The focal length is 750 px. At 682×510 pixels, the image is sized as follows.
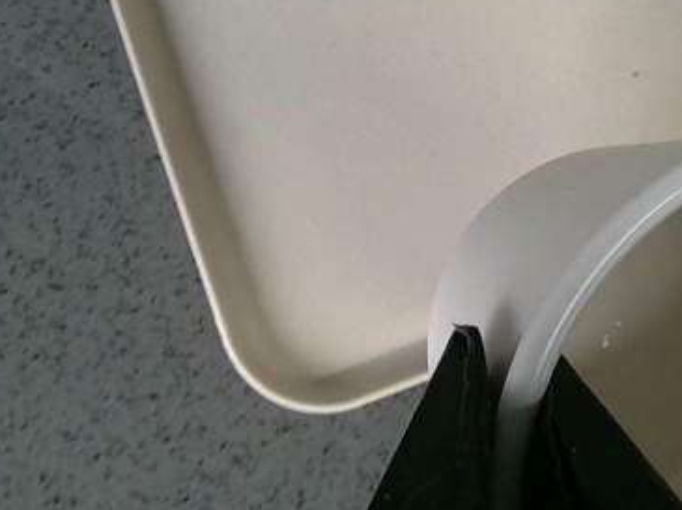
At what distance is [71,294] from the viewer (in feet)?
0.827

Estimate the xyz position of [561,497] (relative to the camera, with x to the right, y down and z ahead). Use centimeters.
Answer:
(2.1, 2.3, 6.9)

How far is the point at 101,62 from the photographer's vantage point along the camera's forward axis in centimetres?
25.7

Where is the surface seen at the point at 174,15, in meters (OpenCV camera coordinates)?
(-0.057, -0.082, 0.257)

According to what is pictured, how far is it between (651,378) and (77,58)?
0.207 metres

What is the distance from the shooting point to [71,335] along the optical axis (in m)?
0.251

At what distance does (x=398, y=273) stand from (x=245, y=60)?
0.089 metres

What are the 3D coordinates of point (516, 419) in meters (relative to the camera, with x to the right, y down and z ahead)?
(0.019, 0.018, 0.080)

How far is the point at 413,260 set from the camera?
0.248m

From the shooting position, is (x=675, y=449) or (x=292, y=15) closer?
(x=675, y=449)

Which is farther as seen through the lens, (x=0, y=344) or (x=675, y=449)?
(x=0, y=344)

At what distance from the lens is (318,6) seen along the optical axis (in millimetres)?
255

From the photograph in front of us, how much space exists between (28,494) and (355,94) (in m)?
0.164

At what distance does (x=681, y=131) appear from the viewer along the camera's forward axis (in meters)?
0.243

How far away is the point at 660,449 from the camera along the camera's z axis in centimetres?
16.7

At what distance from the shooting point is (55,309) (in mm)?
252

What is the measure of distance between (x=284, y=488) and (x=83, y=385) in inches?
2.83

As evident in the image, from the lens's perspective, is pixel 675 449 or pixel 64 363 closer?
pixel 675 449

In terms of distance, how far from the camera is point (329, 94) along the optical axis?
253 mm

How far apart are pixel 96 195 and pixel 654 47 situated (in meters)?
0.196

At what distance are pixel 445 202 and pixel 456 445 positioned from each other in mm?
178
